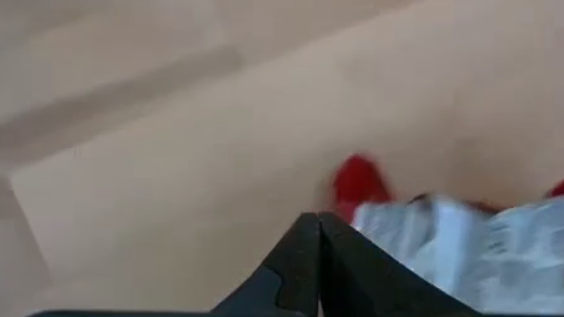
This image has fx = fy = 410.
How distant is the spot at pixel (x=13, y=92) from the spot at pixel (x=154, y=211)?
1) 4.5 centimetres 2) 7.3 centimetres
2) 7.3 centimetres
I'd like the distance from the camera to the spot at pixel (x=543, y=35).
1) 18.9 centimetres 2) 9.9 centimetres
1) 18.9 centimetres
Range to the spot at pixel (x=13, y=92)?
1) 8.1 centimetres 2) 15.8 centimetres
2) 15.8 centimetres
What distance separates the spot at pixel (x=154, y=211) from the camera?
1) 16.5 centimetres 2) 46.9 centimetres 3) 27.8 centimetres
1) 16.5 centimetres
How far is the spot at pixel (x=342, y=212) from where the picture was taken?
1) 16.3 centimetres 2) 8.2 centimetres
1) 16.3 centimetres
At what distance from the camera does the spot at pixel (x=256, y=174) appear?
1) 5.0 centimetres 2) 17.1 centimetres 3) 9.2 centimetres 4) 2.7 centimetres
2) 17.1 centimetres
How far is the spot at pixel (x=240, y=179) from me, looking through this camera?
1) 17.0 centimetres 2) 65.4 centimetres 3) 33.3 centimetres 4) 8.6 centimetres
1) 17.0 centimetres
